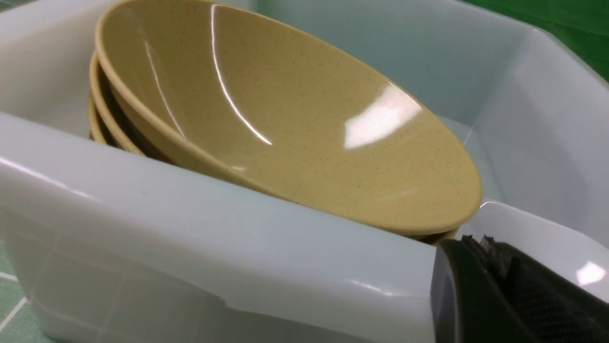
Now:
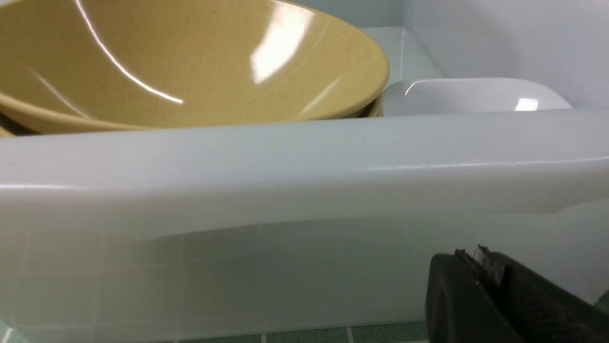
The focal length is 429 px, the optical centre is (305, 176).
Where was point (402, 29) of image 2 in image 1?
[470, 129]
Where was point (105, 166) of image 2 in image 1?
[225, 225]
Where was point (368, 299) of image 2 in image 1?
out of view
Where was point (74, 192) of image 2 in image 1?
[190, 242]
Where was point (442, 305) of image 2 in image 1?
on the gripper
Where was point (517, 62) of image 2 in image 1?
[582, 214]
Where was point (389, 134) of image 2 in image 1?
hidden
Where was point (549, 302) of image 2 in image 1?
on the gripper
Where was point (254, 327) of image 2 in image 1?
out of view
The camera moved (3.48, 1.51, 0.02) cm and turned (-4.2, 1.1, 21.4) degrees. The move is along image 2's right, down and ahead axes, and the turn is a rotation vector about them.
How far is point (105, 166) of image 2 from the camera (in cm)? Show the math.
Match in image 1: (225, 225)
Lens distortion: small
With the camera's turn undone = (225, 225) rotated by (4.2, -1.1, -21.4) degrees = (235, 221)
Disparity in x = 235 - 105 = 130 px
Pixels from centre = 235 - 305 = -70 px
Depth = (focal length × move right - pixels from centre × move ahead) / disparity = (429 × 3.48 - (-70) × 0.02) / 130 = (1492.92 - (-1.4)) / 130 = 1494.32 / 130 = 11.5 cm
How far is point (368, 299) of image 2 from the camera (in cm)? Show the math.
Match in image 1: out of view, so can't triangulate
Estimated depth ≈ 19.5 cm
